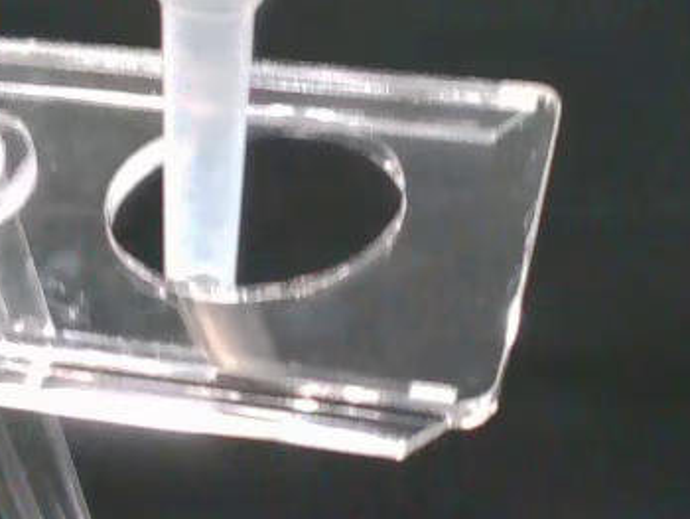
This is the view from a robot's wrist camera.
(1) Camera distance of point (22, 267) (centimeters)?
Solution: 18.4 cm
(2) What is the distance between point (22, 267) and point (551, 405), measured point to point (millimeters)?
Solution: 250 mm
